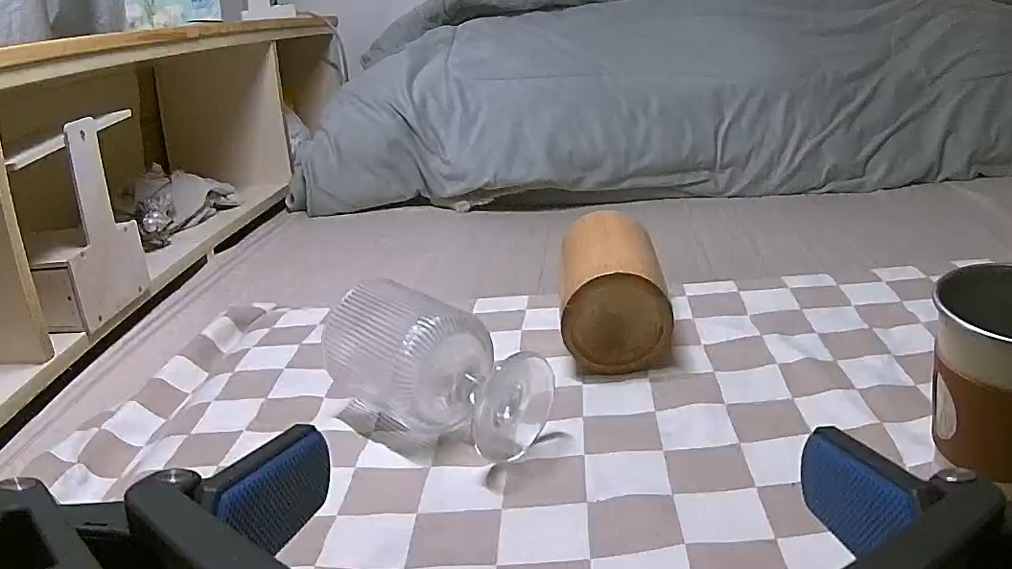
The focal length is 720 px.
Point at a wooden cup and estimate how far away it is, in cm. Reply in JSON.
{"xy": [617, 316], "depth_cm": 43.0}
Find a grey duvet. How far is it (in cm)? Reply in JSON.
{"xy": [670, 82], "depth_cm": 110.8}
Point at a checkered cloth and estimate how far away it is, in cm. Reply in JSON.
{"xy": [654, 502], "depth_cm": 31.7}
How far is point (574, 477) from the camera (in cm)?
34.0
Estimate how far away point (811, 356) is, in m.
0.434
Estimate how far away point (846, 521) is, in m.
0.117
